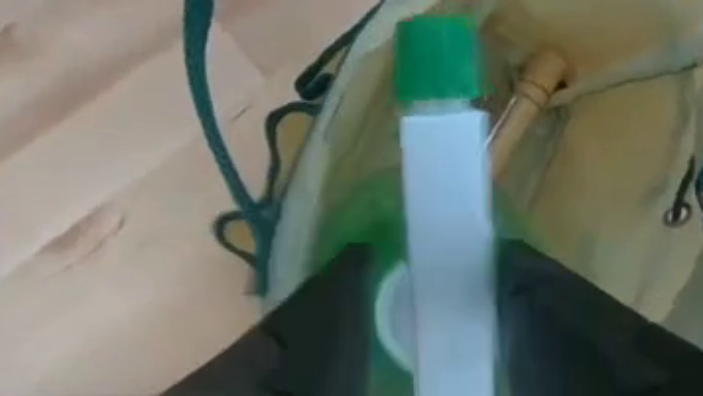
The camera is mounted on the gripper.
> Suppose both were swapped for identical balls at the same spots. Which ball would appear larger, the pale wooden handle or the green cap at (436, 38)?
the green cap
> Would at least one of these be false in the camera view: 'the pale wooden handle is right of the gripper', 'the gripper is left of the pale wooden handle'?
no
> Right or left: which direction should I push the bag at (639, 113) to close its gap with the photo's centre line?
left
